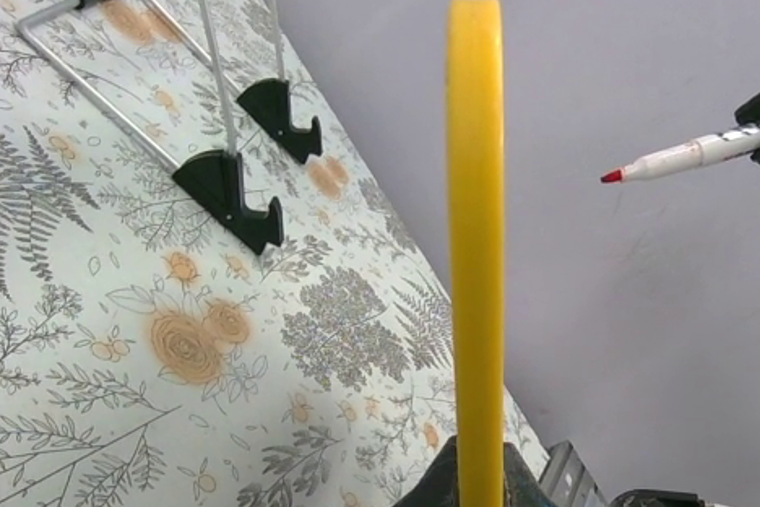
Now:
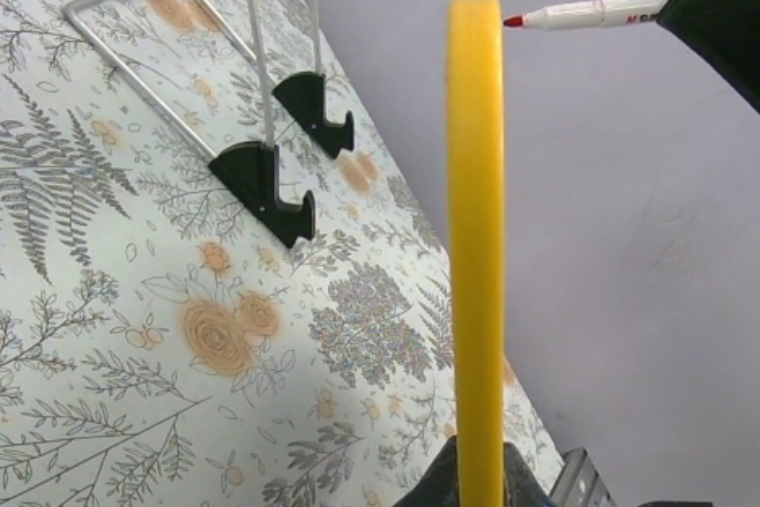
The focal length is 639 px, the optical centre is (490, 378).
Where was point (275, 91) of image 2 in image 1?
[239, 99]
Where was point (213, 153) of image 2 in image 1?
[177, 163]
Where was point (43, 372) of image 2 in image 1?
[5, 388]
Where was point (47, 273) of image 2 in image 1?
[7, 290]
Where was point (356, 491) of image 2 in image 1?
[334, 493]
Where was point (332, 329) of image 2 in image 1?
[305, 333]
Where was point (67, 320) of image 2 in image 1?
[29, 336]
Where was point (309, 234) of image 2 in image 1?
[278, 241]
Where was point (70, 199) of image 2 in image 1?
[29, 215]
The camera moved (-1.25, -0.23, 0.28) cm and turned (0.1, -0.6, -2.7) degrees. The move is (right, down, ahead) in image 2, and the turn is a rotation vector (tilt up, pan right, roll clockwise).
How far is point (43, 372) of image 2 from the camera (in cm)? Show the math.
Match in image 1: (5, 388)
Lens distortion: too large to triangulate
Estimated depth ≈ 24.4 cm
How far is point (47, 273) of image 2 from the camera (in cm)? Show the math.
Match in image 1: (7, 290)
Lens distortion: too large to triangulate
Estimated depth ≈ 26.5 cm
